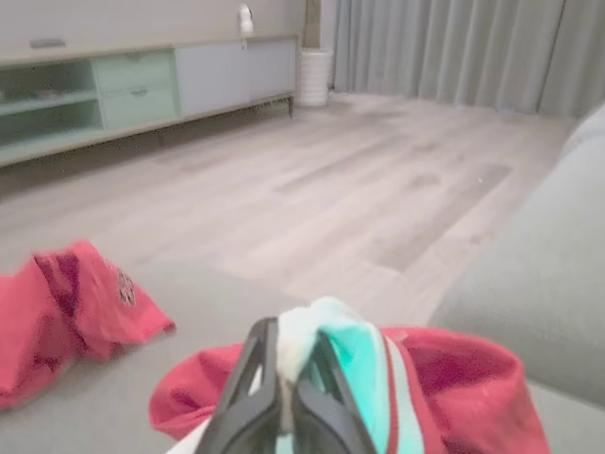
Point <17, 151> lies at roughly 75 in from the camera.
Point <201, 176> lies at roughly 86 in from the camera.
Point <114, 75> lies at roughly 85 in from the camera.
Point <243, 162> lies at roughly 94 in from the camera.
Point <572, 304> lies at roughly 23 in from the camera.
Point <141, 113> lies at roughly 92 in from the camera.
